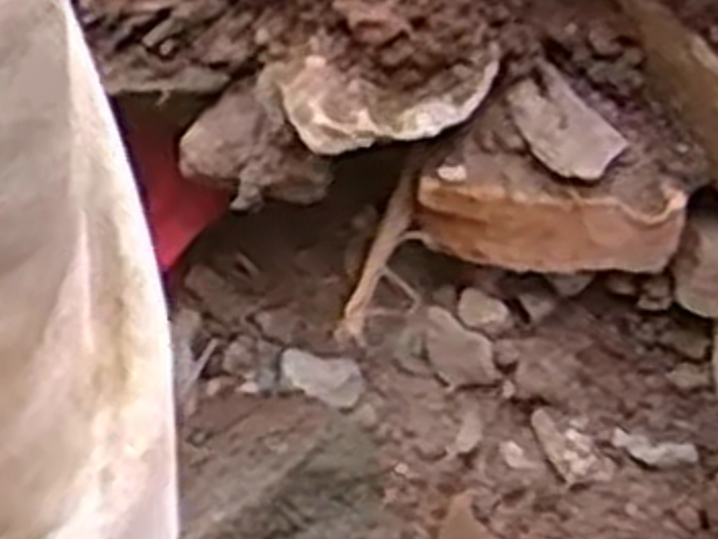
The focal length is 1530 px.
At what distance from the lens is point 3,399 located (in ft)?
0.878

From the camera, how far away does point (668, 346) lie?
589 mm

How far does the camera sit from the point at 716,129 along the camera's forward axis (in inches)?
20.57

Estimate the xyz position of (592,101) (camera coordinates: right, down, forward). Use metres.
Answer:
(0.081, -0.058, 0.539)

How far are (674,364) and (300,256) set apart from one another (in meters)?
0.158

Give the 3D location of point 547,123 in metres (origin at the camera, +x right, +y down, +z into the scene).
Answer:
(0.065, -0.050, 0.534)

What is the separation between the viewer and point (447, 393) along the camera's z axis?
24.04 inches

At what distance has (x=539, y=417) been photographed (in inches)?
23.38

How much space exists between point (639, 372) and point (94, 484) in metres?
0.337

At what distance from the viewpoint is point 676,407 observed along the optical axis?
1.915 feet

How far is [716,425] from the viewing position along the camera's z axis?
578 mm

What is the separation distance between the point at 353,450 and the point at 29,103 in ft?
1.139

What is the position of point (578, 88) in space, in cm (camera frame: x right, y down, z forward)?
(7.6, -6.2, 53.8)

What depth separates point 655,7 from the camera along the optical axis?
1.686 feet

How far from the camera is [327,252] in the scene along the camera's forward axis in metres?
0.631

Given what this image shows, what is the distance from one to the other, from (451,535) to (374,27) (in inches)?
8.10

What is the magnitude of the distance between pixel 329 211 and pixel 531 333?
0.097 meters

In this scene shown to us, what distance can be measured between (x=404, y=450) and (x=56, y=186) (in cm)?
37.6
